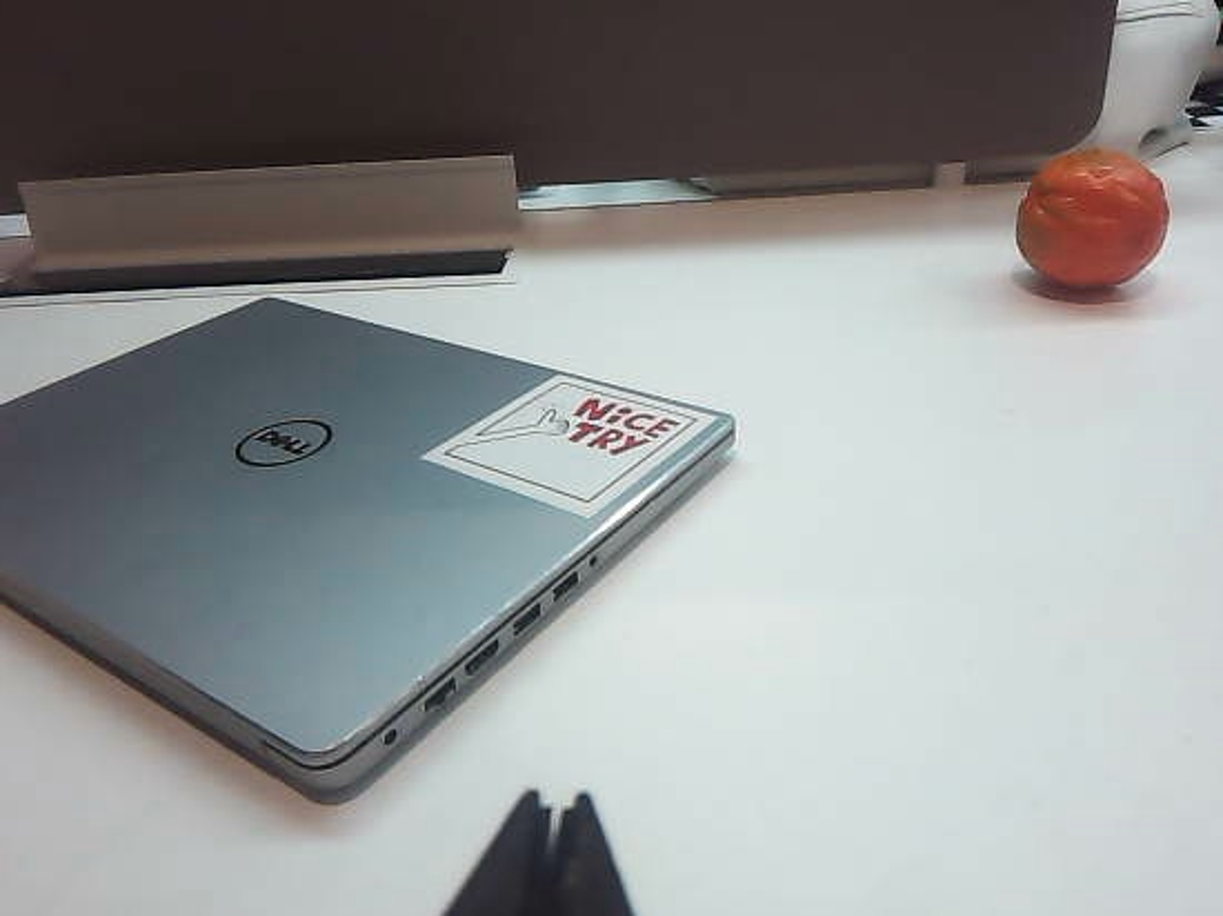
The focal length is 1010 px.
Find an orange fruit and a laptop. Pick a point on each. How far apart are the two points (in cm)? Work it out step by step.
Orange fruit: pixel (1092, 221), depth ≈ 53.4 cm
Laptop: pixel (296, 516), depth ≈ 38.6 cm
Offset in the image plane ≈ 39.4 cm
Depth offset = 53.4 - 38.6 = 14.8 cm
Straight-line distance = √(offset in the image plane² + depth offset²) = √(39.4² + 14.8²) = 42.1 cm
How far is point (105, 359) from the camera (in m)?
0.584
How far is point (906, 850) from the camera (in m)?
0.264
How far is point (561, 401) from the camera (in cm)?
45.5
